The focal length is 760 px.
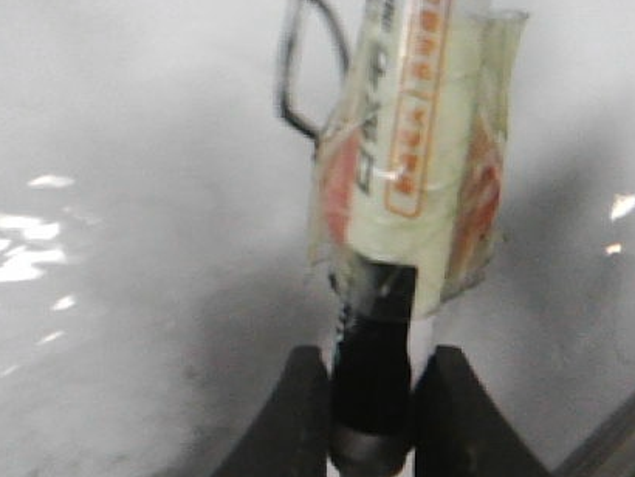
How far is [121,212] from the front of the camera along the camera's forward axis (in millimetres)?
150

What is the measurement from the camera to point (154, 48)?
15.4 cm

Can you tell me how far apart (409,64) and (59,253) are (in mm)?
79

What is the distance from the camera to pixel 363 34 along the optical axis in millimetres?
103

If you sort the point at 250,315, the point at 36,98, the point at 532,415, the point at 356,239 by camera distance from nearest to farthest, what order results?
the point at 356,239 → the point at 36,98 → the point at 250,315 → the point at 532,415

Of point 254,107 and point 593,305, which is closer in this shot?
point 254,107

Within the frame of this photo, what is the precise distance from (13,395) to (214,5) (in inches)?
3.34

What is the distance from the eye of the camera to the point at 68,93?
0.144m

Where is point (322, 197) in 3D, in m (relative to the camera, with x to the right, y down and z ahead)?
(0.001, -0.006, 0.113)

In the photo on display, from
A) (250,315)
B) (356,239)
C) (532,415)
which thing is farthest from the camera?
(532,415)

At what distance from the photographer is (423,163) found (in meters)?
0.101

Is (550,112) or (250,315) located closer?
(250,315)

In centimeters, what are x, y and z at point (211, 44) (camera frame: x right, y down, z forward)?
(-2.2, -4.1, 16.1)

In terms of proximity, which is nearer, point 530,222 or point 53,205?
point 53,205

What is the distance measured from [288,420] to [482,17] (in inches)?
2.17

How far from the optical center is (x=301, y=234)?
174 mm

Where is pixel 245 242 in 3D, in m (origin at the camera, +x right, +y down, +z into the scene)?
(-0.015, 0.001, 0.165)

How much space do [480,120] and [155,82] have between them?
7.6 centimetres

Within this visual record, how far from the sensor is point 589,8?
0.798ft

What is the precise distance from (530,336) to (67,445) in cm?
13.1

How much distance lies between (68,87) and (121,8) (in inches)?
0.76

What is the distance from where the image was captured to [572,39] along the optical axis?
23.7cm

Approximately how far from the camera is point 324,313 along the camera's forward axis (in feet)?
0.582
